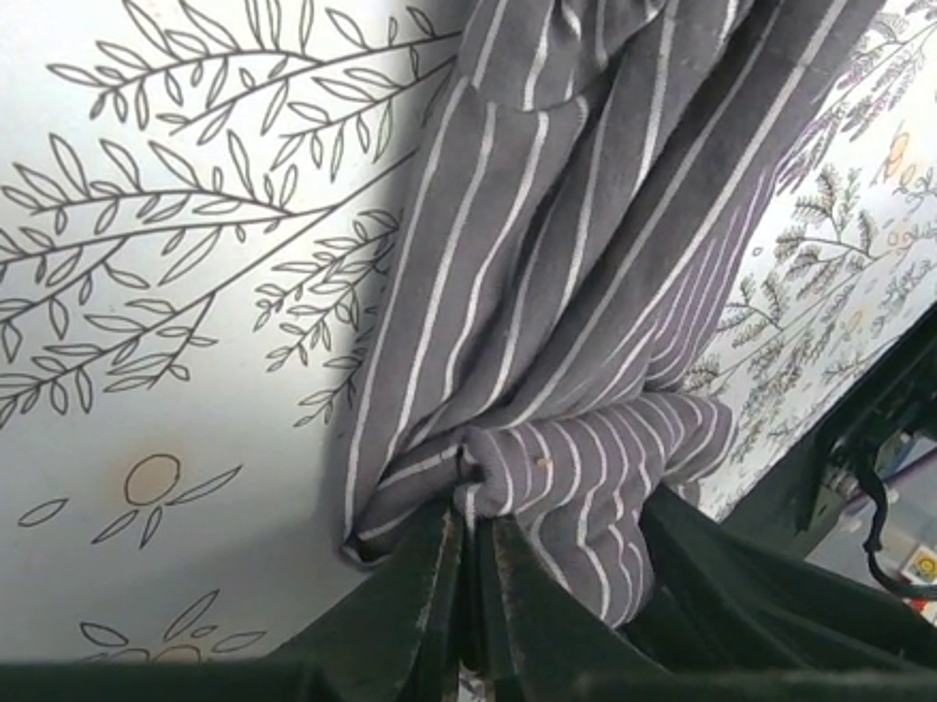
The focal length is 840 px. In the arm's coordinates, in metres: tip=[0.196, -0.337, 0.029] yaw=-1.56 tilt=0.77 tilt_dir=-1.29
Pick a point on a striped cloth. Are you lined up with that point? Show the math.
Striped cloth: pixel (652, 52)
Going straight down, the gripper lands at: (413, 474)
Error right in the picture: about 0.022 m
Error up in the picture: about 0.078 m
Picture right, in the arm's axes = (cos(yaw), sin(yaw)) = (cos(-1.56), sin(-1.56)) = (0.011, -1.000)
Picture up, in the arm's axes = (-sin(yaw), cos(yaw)) = (1.000, 0.011)
Move = error right * picture right + error up * picture up = 0.022 * (0.011, -1.000) + 0.078 * (1.000, 0.011) = (0.078, -0.021) m
Goal = tip + move = (0.196, -0.337) + (0.078, -0.021) = (0.274, -0.358) m
Length of the move = sqrt(0.078^2 + (-0.021)^2) = 0.081 m
Lined up (within 0.02 m)? 0.081 >= 0.02, so no
